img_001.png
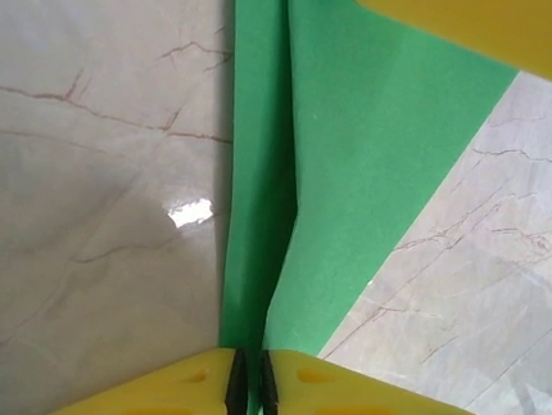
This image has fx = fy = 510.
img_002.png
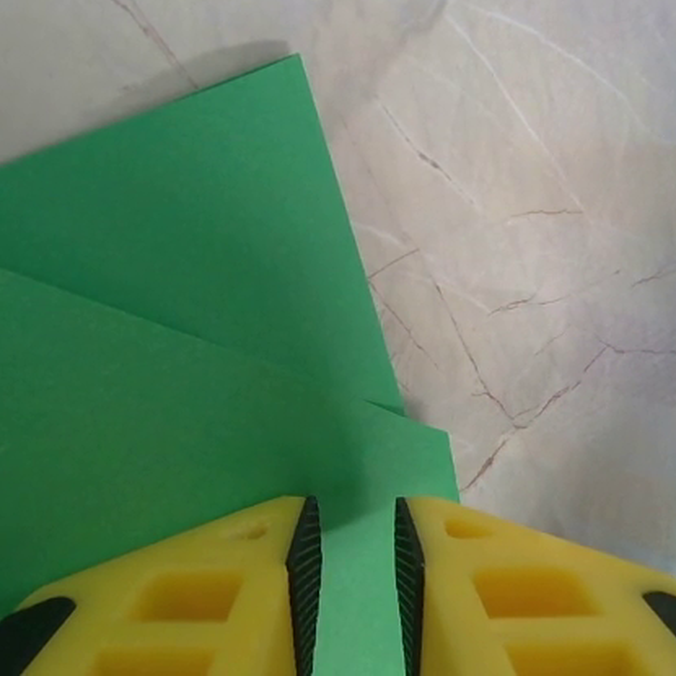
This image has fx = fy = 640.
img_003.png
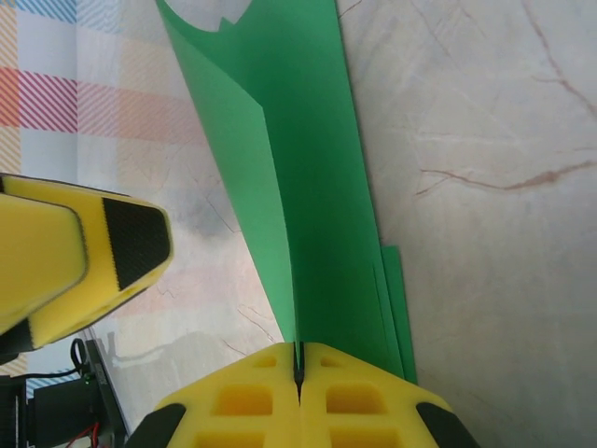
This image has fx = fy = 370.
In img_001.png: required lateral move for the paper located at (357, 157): Right
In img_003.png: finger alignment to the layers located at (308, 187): Right by 0.1 inches; up by 1.4 inches
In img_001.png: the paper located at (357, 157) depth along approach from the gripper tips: 0.8 inches
